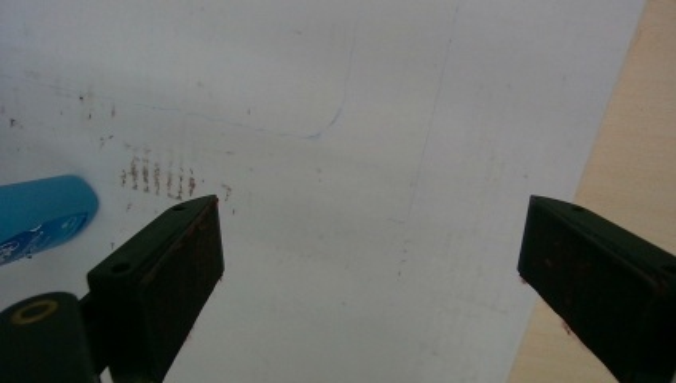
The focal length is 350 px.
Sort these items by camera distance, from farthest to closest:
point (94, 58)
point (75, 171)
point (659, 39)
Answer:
point (75, 171) > point (94, 58) > point (659, 39)

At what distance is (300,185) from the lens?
0.301 metres

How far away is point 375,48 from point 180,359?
35.3 centimetres

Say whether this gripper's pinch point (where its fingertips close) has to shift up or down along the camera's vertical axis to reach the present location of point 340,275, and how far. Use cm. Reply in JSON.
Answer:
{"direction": "down", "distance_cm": 6.6}

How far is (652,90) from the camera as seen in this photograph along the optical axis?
0.259m

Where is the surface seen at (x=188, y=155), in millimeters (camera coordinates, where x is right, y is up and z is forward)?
(-132, 33, 308)

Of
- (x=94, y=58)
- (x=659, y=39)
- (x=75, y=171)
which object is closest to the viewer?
(x=659, y=39)

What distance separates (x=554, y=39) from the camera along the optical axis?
0.834 ft

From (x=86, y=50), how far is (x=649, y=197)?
486 millimetres

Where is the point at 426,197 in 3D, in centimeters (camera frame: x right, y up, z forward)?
(7.5, -0.4, 28.9)

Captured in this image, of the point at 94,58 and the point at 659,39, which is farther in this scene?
the point at 94,58

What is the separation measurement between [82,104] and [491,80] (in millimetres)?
353

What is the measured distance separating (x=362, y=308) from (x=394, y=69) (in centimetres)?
20.9

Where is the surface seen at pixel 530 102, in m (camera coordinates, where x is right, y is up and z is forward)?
(0.149, 0.069, 0.265)

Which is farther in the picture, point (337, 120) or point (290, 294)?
point (290, 294)

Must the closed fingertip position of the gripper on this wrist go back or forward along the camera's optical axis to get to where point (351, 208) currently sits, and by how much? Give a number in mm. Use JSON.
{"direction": "forward", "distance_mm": 187}

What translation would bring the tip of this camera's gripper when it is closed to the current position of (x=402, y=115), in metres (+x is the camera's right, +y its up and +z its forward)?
(0.044, 0.070, 0.166)

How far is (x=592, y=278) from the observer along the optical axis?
2.77 inches

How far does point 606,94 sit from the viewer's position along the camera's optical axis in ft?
0.844

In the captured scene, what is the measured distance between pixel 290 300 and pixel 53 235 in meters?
0.215

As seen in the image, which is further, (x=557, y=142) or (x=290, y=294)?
(x=290, y=294)

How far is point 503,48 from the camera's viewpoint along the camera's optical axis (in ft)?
0.852

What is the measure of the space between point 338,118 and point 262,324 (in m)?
0.208

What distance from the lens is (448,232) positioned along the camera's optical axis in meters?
0.293

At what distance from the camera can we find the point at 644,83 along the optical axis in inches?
10.18

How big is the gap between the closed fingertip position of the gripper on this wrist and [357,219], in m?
0.189

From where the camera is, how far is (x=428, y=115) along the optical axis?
10.87 inches
